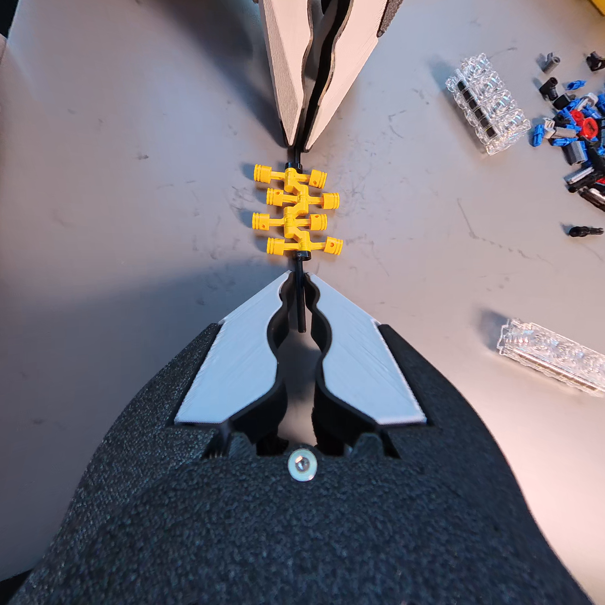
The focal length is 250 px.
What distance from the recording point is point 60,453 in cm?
12.4

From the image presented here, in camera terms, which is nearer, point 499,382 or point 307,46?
point 307,46

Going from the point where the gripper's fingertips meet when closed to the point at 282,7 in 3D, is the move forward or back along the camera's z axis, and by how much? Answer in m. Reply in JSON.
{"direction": "back", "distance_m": 0.033}

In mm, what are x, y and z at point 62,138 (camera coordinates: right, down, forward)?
(-145, -99, 153)

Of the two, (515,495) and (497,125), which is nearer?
(515,495)

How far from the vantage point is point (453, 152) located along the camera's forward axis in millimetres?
184

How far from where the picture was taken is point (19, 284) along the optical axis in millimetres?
136

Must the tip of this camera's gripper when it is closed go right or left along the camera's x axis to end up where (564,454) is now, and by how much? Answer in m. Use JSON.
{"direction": "right", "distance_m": 0.158}

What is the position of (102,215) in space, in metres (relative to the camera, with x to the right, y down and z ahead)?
(-0.117, -0.051, 0.148)

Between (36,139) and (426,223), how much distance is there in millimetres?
247

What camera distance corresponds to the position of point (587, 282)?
0.18m

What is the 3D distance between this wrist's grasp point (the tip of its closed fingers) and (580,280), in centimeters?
19.5

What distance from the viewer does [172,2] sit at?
0.18m

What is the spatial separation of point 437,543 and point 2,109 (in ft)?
0.91

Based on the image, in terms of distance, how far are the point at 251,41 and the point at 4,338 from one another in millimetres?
241

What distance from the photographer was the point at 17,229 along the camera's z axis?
14.1 centimetres

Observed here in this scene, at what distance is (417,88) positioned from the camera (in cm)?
19.1

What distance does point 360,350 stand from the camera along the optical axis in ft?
0.28

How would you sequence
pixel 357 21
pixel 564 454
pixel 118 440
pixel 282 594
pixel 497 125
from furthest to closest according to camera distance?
pixel 497 125 > pixel 564 454 > pixel 357 21 > pixel 118 440 > pixel 282 594

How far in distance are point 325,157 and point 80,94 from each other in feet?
0.52

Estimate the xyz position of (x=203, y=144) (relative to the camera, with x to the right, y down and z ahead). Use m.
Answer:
(-0.064, -0.102, 0.163)

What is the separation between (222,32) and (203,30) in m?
0.01

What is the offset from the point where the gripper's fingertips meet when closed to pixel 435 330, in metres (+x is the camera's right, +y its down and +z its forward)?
(0.083, 0.032, 0.006)

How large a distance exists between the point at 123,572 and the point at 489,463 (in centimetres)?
7.1

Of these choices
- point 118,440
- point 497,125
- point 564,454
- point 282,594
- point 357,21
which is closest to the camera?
point 282,594

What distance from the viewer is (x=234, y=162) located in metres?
0.16

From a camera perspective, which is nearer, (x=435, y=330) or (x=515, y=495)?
(x=515, y=495)
